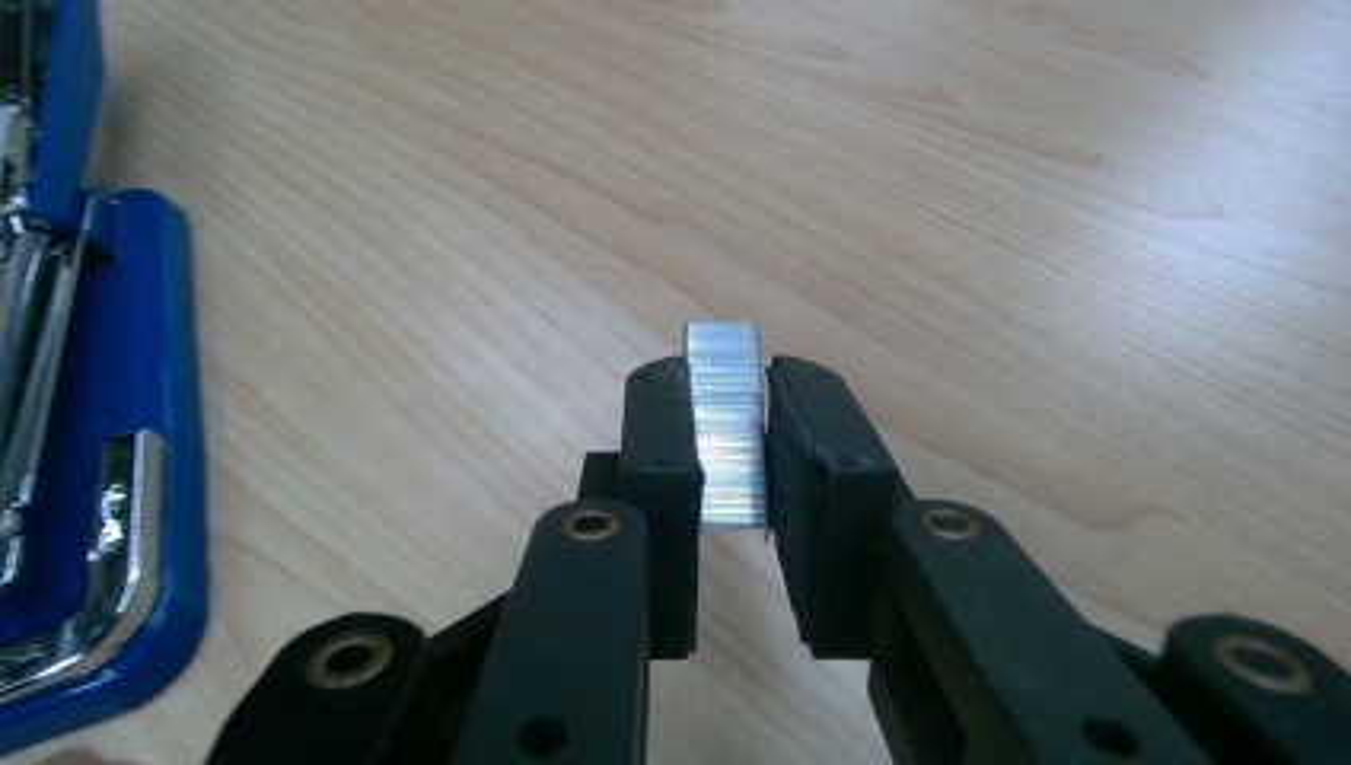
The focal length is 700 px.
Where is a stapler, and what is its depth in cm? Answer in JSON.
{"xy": [100, 409], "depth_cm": 14.6}
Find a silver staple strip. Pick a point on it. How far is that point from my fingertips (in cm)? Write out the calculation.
Where the fingertips would meet: at (729, 422), depth ~ 11.2 cm
Silver staple strip: at (718, 342), depth ~ 10.0 cm
Forward = object depth - fingertip depth = 10.0 - 11.2 = -1.2 cm
Right of the fingertips ~ -0.2 cm
Down from the fingertips ~ -1.2 cm
Distance = sqrt(forward**2 + right**2 + down**2) = sqrt((-1.2)**2 + (-0.2)**2 + (-1.2)**2) = 1.7 cm
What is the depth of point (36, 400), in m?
0.14
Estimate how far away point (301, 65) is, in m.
0.23
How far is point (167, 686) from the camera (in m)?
0.13
